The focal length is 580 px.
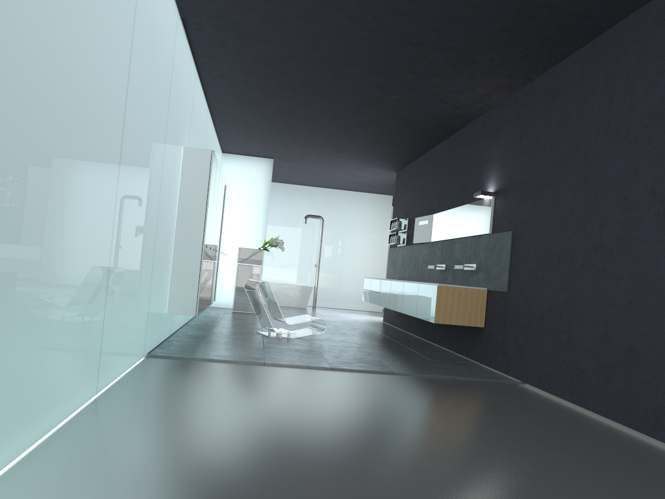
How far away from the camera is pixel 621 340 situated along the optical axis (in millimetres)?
5133

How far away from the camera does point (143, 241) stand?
18.3 ft

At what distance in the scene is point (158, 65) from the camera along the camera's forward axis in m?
5.52

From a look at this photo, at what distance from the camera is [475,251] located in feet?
28.7

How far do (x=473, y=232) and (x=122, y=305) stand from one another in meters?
5.60

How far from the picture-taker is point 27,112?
2.66m

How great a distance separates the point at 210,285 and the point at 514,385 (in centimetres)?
491

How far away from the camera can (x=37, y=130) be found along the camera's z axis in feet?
9.18

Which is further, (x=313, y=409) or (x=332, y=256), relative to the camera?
(x=332, y=256)

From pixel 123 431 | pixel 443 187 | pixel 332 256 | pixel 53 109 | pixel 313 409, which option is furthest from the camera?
pixel 332 256

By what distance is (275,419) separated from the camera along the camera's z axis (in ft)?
13.8

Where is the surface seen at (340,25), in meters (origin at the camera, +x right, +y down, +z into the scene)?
(0.09, -2.58, 6.27)

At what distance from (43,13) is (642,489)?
13.6 feet

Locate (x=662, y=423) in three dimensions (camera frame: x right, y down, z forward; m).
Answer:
(2.60, 1.27, 4.53)

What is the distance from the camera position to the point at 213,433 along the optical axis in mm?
3731

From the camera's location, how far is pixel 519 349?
7053 millimetres

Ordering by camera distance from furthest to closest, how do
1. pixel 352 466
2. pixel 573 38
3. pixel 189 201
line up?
pixel 189 201, pixel 573 38, pixel 352 466

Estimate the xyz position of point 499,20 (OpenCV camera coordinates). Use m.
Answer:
(1.69, -2.44, 5.82)

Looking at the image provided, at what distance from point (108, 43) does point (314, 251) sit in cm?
1444

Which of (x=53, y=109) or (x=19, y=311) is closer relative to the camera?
(x=19, y=311)

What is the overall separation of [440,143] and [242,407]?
7.96m

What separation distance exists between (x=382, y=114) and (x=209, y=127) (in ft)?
10.8

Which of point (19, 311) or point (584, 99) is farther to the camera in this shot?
point (584, 99)
